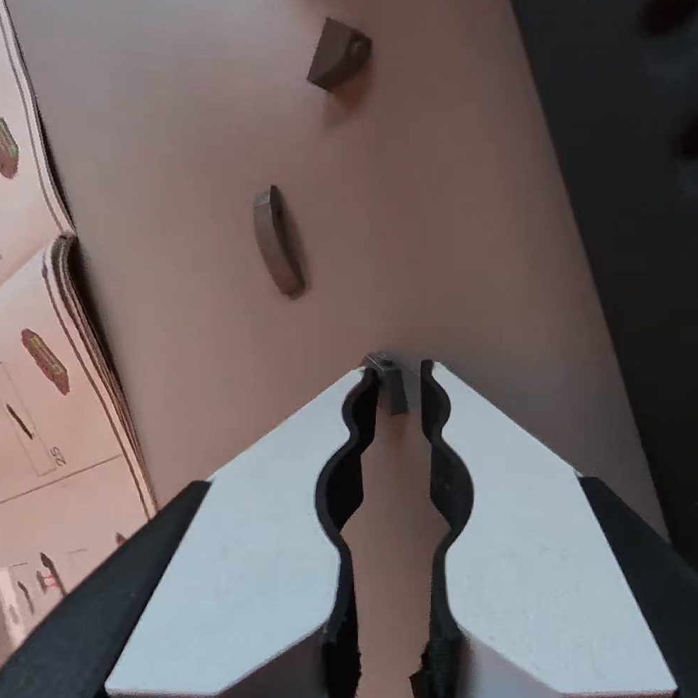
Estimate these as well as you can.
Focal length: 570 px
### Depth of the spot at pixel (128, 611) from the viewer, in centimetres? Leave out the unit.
7.2

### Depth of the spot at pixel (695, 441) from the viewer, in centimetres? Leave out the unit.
9.7

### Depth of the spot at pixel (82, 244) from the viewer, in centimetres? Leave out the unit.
25.3

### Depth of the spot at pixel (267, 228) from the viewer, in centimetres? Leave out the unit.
18.0

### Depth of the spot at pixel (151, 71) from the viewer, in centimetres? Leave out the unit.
21.7

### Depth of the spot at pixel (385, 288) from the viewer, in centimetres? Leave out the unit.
16.2

